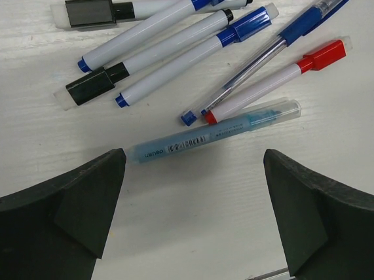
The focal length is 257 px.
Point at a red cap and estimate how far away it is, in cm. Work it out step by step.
Position in the image: (324, 56)
Edges: (300, 68), (344, 47)
Span in the image = √((344 − 300)² + (68 − 47)²) = 49 px
Physical span ≈ 3.3 cm
Depth = focal length × physical span ÷ span in the image = 257 × 3.3 ÷ 49 = 17.3 cm
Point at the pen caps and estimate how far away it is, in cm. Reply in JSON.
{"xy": [247, 23], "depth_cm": 15.1}
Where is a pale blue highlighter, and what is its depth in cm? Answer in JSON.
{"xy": [212, 132], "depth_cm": 16.6}
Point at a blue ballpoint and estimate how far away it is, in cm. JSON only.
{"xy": [281, 38], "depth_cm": 16.5}
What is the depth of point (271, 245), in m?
0.212
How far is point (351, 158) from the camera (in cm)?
21.0
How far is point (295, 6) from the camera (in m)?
0.167
